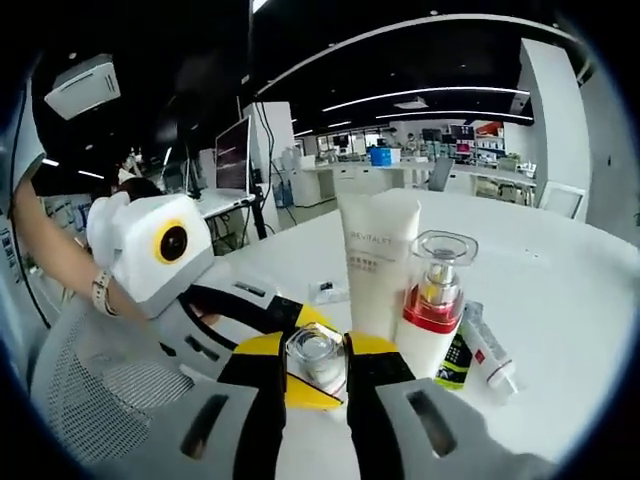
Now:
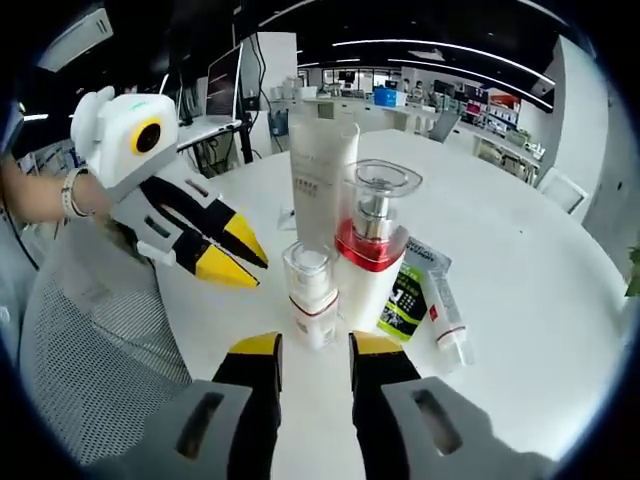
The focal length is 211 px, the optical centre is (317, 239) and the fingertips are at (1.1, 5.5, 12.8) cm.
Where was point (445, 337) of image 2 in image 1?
[495, 374]
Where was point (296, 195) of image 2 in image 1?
[353, 272]
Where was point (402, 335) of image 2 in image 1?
[455, 385]
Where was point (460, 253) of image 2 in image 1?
[487, 294]
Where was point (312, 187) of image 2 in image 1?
[372, 264]
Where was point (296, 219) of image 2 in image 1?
[351, 295]
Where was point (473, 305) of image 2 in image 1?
[511, 338]
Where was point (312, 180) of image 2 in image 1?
[372, 258]
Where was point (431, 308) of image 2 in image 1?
[477, 353]
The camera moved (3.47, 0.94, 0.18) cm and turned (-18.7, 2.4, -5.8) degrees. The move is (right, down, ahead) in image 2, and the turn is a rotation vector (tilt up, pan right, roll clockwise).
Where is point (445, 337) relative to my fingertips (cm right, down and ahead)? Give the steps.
Same point in image 1: (495, 374)
Lens distortion: too large to triangulate
Depth ≈ 16.2 cm
Right of the camera ≈ 12.4 cm
Down from the camera ≈ 9.5 cm
From the fingertips = (right, down, depth) - fingertips = (12.4, 9.5, 16.2) - (1.1, 5.5, 12.8) = (11.3, 4.0, 3.4) cm
If I closed now, would that point be between the fingertips? no
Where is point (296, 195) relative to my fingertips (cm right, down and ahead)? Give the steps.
Same point in image 1: (353, 272)
Lens distortion: small
With the camera's turn undone = (353, 272) rotated by (18.7, -2.4, 5.8) degrees = (344, 206)
Shift in x = 344 - 296 = 48 px
Pixels from centre = 344 - 317 = 27 px
Depth = (focal length × move right - pixels from centre × move ahead) / shift = (211 × 3.47 - 27 × 0.18) / 48 = (732.17 - 4.86) / 48 = 727.31 / 48 = 15.2 cm
Right of the camera = (x - centre x) × depth / focal length = (296 - 317) × 15.2 / 211 = -1.5 cm
Down from the camera = (y - centre y) × depth / focal length = (195 - 239) × 15.2 / 211 = -3.2 cm
From the fingertips = (right, down, depth) - fingertips = (-1.5, -3.2, 15.2) - (1.1, 5.5, 12.8) = (-2.6, -8.7, 2.4) cm
If I closed now, would that point be between the fingertips? no
